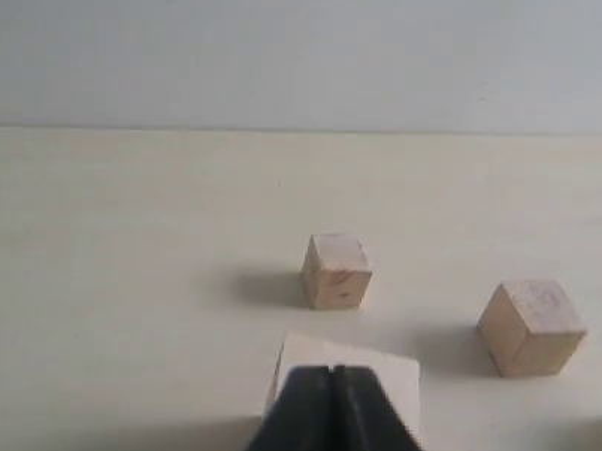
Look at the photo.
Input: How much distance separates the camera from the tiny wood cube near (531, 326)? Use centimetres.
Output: Seen from the camera, the tiny wood cube near (531, 326) lies at a depth of 51.5 centimetres.
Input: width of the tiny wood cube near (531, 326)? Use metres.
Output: The true width of the tiny wood cube near (531, 326) is 0.067 metres.
